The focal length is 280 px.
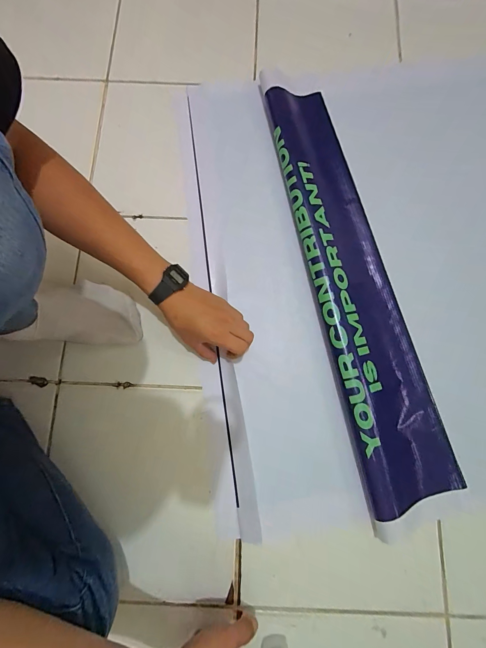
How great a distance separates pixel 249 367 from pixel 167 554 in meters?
0.301

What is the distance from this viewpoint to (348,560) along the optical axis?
39.9 centimetres

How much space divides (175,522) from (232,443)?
0.463 ft

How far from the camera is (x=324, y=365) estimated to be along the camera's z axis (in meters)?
0.472

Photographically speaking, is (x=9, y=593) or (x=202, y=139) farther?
(x=202, y=139)

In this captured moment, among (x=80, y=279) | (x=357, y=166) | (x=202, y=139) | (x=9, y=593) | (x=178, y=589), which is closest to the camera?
(x=9, y=593)

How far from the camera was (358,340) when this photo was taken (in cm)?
44.3

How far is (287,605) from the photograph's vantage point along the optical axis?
39.7cm

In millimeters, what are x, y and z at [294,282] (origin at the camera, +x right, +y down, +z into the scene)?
(95, -76, 514)

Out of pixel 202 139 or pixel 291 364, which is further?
pixel 202 139

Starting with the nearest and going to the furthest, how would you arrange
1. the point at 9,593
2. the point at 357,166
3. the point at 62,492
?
the point at 9,593 < the point at 62,492 < the point at 357,166

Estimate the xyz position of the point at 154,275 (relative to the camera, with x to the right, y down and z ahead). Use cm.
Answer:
(-11.5, -6.3, 36.2)

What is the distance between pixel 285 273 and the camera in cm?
52.6

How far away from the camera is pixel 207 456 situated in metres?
0.432

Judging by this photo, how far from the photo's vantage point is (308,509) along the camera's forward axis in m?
0.409

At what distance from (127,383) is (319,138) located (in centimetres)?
55.4

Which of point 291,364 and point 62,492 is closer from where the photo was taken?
point 62,492

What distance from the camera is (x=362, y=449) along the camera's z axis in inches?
16.16

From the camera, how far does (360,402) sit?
419mm

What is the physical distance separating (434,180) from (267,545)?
34.88 inches

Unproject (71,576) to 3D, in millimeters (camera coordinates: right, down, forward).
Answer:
(-187, 276, 306)

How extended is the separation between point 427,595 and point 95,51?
140.7 centimetres

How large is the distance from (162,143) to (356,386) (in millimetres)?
575
